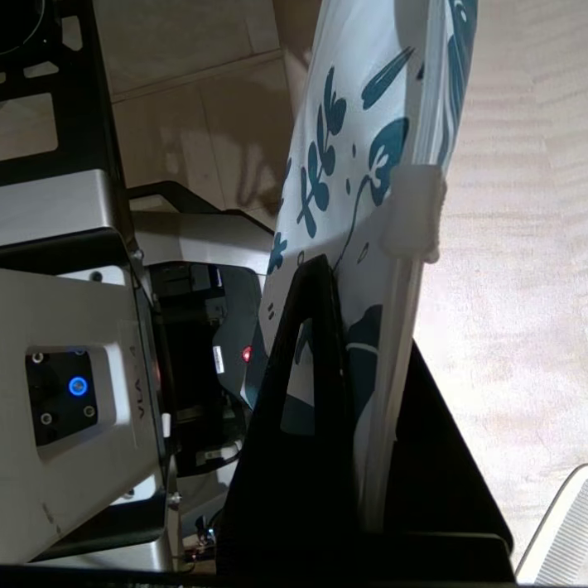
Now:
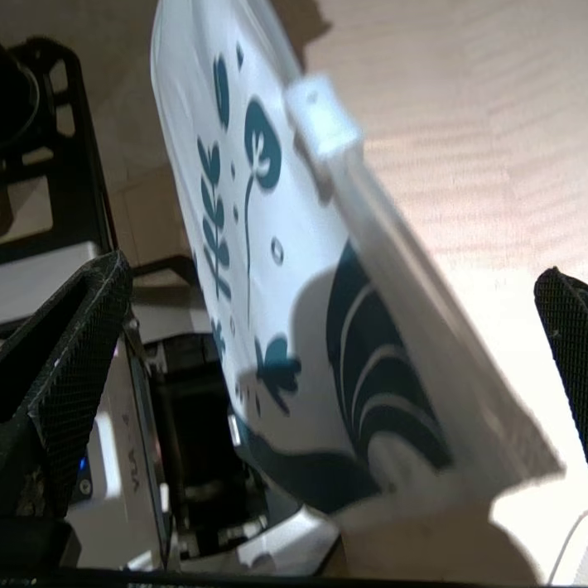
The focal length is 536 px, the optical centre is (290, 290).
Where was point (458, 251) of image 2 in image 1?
[491, 218]
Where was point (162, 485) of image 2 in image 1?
[164, 413]
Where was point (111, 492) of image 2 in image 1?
[120, 419]
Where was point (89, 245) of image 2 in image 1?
[98, 173]
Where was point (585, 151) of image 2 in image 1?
out of view
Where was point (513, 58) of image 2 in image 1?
[564, 24]
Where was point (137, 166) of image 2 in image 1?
[123, 81]
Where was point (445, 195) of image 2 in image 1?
[483, 161]
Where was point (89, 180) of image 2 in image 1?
[96, 101]
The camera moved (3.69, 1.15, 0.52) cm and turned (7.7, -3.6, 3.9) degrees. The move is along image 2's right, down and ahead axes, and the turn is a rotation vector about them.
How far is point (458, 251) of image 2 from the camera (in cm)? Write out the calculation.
Match in image 1: (491, 218)
Lens distortion: small
Without the rotation = (491, 218) rotated by (-7.7, 3.6, -3.9) degrees = (525, 275)
Shift in x = 525 - 458 = 67 px
Pixels from centre = 525 - 290 = 235 px
Depth = (focal length * move right - pixels from centre * move ahead) / shift = (536 * 3.69 - 235 * 0.52) / 67 = (1977.84 - 122.2) / 67 = 1855.64 / 67 = 27.7 cm
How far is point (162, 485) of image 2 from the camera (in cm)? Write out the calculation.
Match in image 1: (164, 413)
Lens distortion: small
Without the rotation = (164, 413) rotated by (-7.7, 3.6, -3.9) degrees = (206, 497)
Shift in x = 206 - 162 = 44 px
Pixels from centre = 206 - 290 = -84 px
Depth = (focal length * move right - pixels from centre * move ahead) / shift = (536 * 3.69 - (-84) * 0.52) / 44 = (1977.84 - (-43.68)) / 44 = 2021.52 / 44 = 45.9 cm
